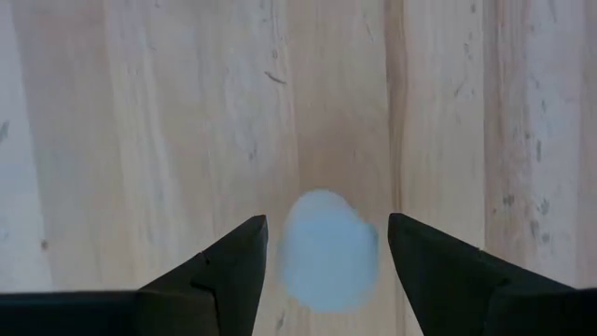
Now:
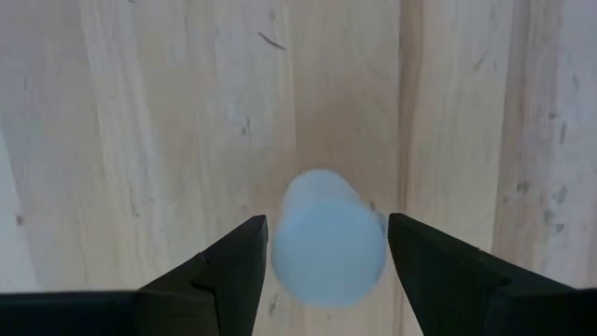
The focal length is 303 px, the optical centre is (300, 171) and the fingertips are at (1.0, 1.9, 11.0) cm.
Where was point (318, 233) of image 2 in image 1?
[319, 242]
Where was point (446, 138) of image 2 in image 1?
[434, 157]
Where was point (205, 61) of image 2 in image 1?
[216, 95]
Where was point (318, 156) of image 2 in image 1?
[318, 178]
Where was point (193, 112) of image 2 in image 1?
[205, 141]
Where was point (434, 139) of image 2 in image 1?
[423, 158]
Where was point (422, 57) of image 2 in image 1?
[407, 86]
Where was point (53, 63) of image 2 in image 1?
[82, 102]
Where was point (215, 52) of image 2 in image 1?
[224, 88]
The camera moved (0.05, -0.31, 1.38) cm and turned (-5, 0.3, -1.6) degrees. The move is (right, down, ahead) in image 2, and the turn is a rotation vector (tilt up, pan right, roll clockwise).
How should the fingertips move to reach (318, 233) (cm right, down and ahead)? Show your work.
Same point in image 1: (319, 242)
Lens distortion: small
Without the rotation = (319, 242) rotated by (5, -0.3, 1.6) degrees = (316, 215)
Disparity in y = 215 − 233 = -18 px
Pixels from centre = 215 − 171 = 44 px
Depth = (focal length × move down − pixels from centre × move ahead) ÷ disparity = (303 × (-0.31) − 44 × 1.38) ÷ (-18) = (-93.93 − 60.72) ÷ (-18) = -154.65 ÷ (-18) = 8.6 cm
Right of the camera = (x − centre x) × depth ÷ focal length = (318 − 300) × 8.6 ÷ 303 = 0.5 cm
Down from the camera = (y − centre y) × depth ÷ focal length = (233 − 171) × 8.6 ÷ 303 = 1.8 cm
Offset = (right, down, depth) − fingertips = (0.5, 1.8, 8.6) − (1.0, 1.9, 11.0) = (-0.5, -0.1, -2.4) cm
Between the fingers? yes
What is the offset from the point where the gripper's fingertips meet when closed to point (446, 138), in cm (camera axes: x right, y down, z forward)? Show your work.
Same point in image 1: (434, 157)
Lens distortion: small
Without the rotation = (434, 157) rotated by (5, -0.3, 1.6) degrees = (434, 134)
Disparity in x = 434 − 446 = -12 px
Pixels from centre = 434 − 300 = 134 px
Depth = (focal length × move right − pixels from centre × move ahead) ÷ disparity = (303 × 0.05 − 134 × 1.38) ÷ (-12) = (15.15 − 184.92) ÷ (-12) = -169.77 ÷ (-12) = 14.1 cm
Right of the camera = (x − centre x) × depth ÷ focal length = (446 − 300) × 14.1 ÷ 303 = 6.8 cm
Down from the camera = (y − centre y) × depth ÷ focal length = (138 − 171) × 14.1 ÷ 303 = -1.5 cm
Offset = (right, down, depth) − fingertips = (6.8, -1.5, 14.1) − (1.0, 1.9, 11.0) = (5.8, -3.4, 3.1) cm
Between the fingers? no
